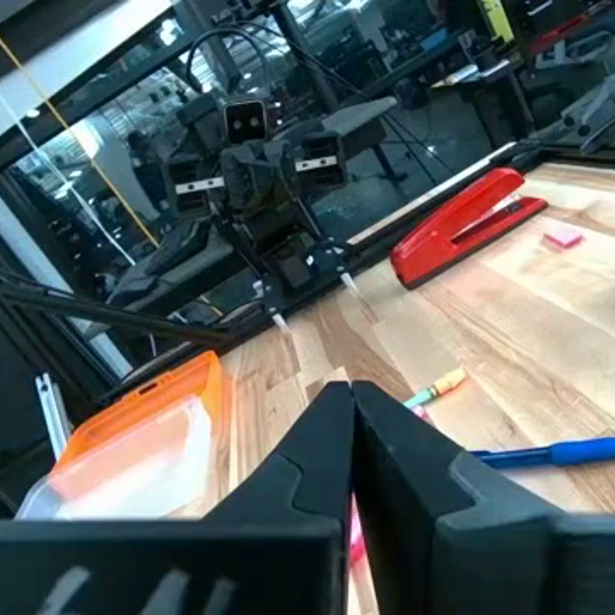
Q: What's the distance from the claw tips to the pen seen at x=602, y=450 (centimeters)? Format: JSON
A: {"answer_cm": 24.1}
